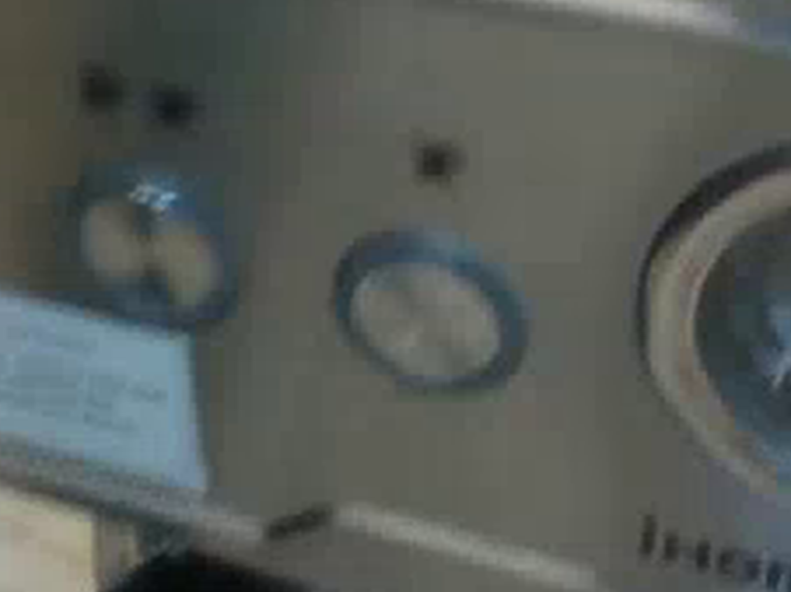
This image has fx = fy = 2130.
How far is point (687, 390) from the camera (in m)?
0.20
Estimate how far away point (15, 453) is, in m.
0.25
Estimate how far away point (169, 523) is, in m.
0.25
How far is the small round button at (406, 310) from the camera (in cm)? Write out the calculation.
True size ~ 1.8 cm
Endpoints: (337, 310), (516, 310)
Size in the image = 516 - 337 = 179 px
Depth = focal length * true size / size in the image = 2130 * 1.8 / 179 = 21.4 cm
